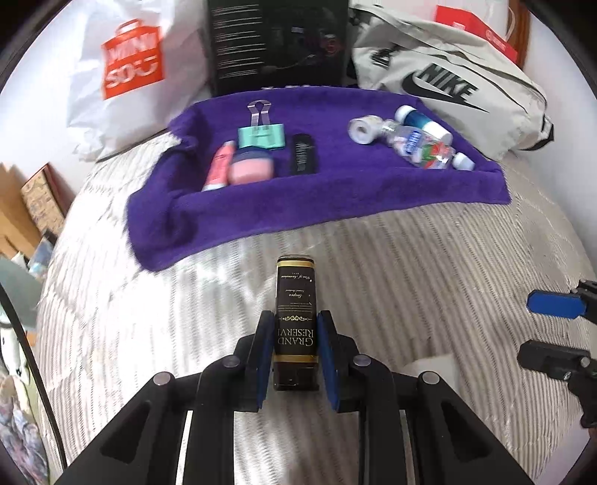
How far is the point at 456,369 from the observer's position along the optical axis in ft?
0.357

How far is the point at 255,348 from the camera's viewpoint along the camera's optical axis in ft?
0.290

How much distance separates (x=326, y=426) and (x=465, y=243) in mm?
180

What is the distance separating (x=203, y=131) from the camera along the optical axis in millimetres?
219

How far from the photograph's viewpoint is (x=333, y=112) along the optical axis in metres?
0.263

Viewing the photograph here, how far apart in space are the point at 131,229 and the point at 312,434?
16.1cm

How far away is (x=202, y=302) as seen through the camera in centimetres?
13.6

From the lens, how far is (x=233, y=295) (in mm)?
139

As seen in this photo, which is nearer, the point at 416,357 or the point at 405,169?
the point at 416,357

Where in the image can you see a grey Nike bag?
(447,86)

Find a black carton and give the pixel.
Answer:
(280,40)

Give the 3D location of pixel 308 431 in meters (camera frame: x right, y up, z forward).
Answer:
(0.007, -0.092, 0.097)

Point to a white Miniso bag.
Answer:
(130, 71)

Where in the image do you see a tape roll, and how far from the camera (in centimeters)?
(362, 130), 21.1 centimeters

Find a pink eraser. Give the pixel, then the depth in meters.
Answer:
(250,170), 0.171 meters

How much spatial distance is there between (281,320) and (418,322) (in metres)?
0.087

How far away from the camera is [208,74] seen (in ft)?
0.796

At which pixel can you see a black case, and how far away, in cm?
(303,159), 18.5 cm

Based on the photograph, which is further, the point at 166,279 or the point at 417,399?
the point at 166,279

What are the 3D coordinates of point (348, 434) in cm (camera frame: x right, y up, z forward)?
(2.9, -9.5, 9.5)

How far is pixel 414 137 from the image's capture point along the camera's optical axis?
0.186m

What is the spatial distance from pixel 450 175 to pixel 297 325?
17.5cm
